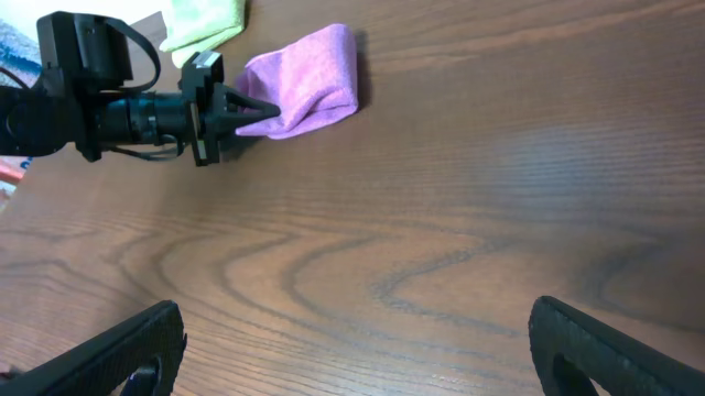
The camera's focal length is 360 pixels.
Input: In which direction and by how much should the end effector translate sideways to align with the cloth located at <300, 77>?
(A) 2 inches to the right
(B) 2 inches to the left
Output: B
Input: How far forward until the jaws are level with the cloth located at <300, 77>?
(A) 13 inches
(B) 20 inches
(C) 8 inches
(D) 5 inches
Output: A
